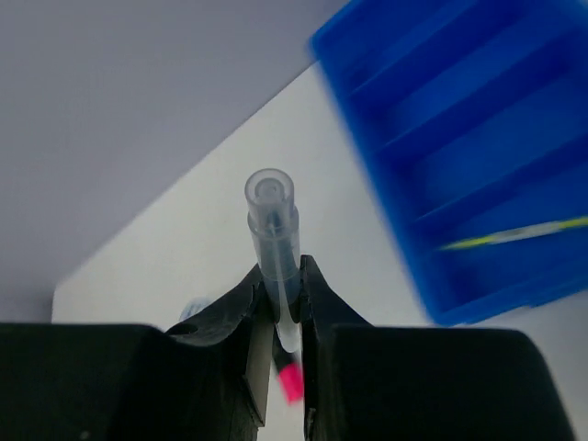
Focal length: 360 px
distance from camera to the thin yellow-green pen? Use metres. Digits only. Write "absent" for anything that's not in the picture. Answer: 0.30
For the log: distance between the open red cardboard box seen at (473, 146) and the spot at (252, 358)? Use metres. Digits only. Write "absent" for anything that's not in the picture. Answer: absent
